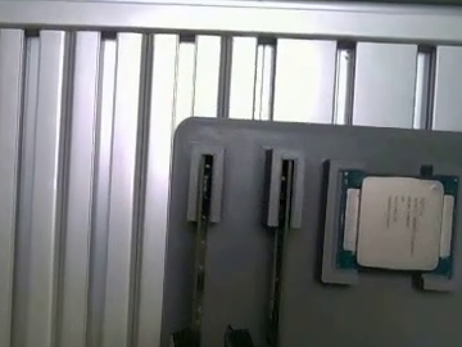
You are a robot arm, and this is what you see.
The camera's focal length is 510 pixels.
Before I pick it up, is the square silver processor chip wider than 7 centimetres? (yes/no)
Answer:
no
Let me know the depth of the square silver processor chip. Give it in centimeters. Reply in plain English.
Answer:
Approximately 23.0 centimetres.
